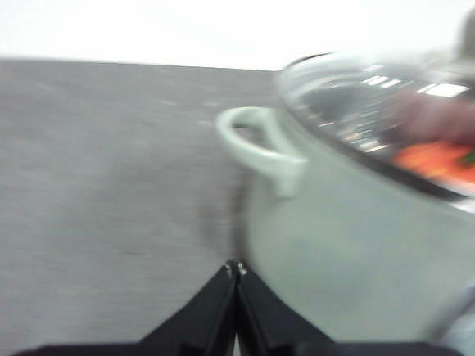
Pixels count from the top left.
Tell me which way, left or right, the TCP should go for the lid at x=410, y=116. right
Please tell me if, in the camera image, the end effector must shift up or down to be aimed at the lid at x=410, y=116. up
What's the along-axis gap between the gripper tips and the lid at x=410, y=116 (inches)? Digits only. 8.5
